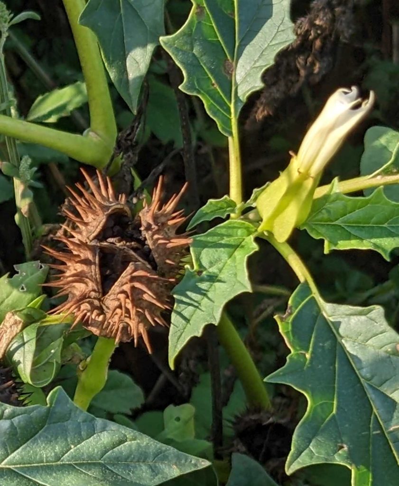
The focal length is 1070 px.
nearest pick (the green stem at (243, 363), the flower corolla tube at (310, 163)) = flower corolla tube
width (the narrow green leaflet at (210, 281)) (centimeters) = 2
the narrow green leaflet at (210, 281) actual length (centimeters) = 5
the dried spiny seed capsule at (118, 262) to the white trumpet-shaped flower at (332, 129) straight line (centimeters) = 7
